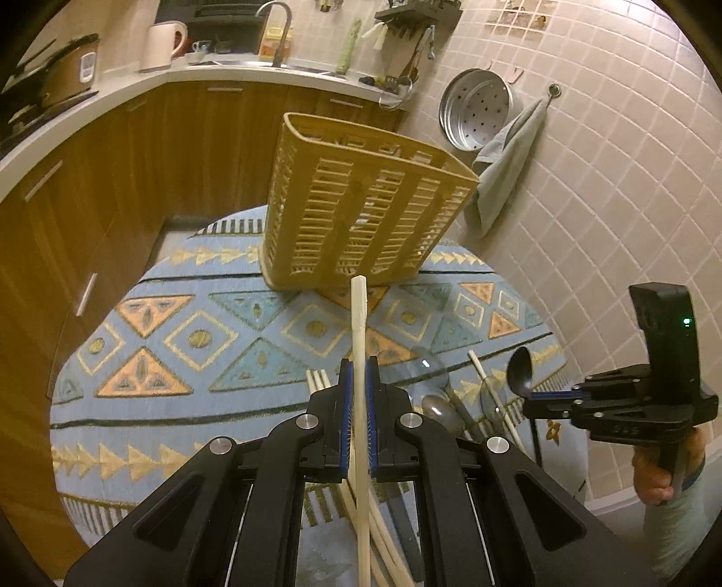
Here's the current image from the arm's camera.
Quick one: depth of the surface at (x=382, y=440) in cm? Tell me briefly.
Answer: 7.3 centimeters or so.
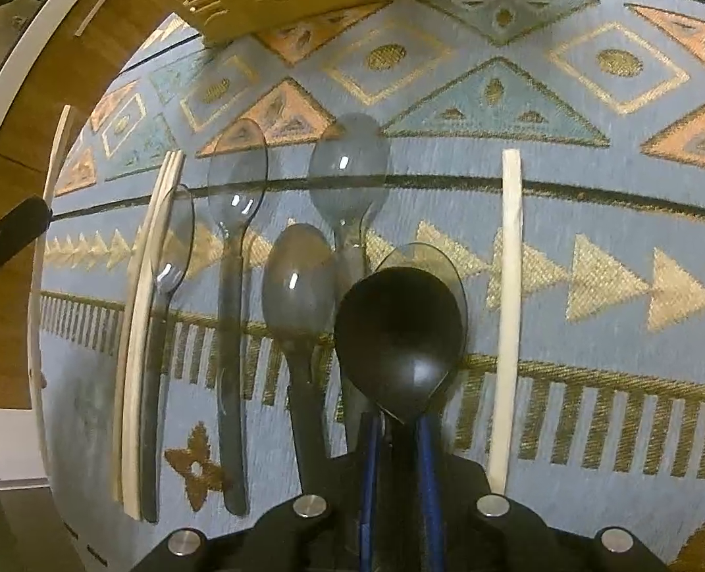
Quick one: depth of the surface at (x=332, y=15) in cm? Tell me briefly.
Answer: 18.8 centimeters or so.
